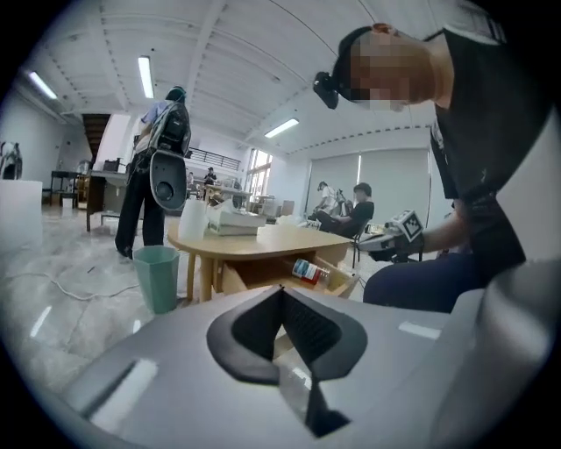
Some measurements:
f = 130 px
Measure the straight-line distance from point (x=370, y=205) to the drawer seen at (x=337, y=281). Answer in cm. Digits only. 151.5
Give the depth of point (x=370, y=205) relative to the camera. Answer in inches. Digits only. 59.3
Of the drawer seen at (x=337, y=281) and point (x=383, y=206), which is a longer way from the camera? point (x=383, y=206)
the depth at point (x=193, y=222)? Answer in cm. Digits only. 30.8
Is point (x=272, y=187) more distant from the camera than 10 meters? nope
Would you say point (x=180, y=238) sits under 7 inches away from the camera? nope
